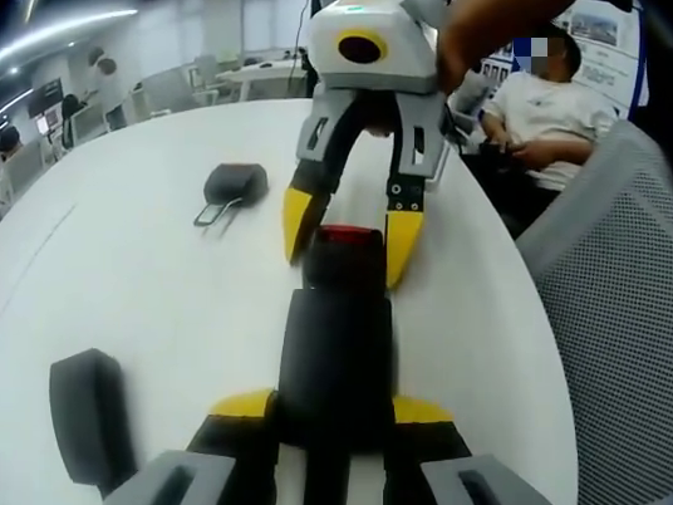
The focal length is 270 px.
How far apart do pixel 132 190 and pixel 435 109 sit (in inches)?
13.69

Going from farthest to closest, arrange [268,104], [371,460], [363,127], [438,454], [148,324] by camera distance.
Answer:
1. [268,104]
2. [363,127]
3. [148,324]
4. [371,460]
5. [438,454]

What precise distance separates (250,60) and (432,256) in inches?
167.79

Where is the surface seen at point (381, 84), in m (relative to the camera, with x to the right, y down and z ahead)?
(0.031, -0.114, 0.153)

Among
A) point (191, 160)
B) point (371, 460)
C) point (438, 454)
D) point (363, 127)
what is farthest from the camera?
point (191, 160)

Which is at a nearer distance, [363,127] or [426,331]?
[426,331]

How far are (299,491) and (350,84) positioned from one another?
0.243 m

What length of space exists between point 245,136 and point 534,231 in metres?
0.402

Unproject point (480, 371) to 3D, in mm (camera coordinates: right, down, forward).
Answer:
(89, 70, 133)

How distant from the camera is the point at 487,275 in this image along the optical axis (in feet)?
0.616

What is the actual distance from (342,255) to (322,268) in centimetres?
1.4

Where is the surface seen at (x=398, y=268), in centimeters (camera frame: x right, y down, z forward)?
(3.7, 0.9, 15.5)

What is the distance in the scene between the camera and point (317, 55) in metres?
0.139

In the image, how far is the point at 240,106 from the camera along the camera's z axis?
0.530 meters

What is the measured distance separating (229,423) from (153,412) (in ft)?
0.247

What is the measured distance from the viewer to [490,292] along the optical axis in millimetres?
176

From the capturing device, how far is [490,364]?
0.445ft

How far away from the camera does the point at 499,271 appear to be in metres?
0.191

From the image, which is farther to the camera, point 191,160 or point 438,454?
point 191,160

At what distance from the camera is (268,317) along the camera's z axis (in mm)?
154

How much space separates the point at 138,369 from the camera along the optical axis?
11.7 centimetres

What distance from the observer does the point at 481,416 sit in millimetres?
113

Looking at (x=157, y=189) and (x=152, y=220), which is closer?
(x=152, y=220)
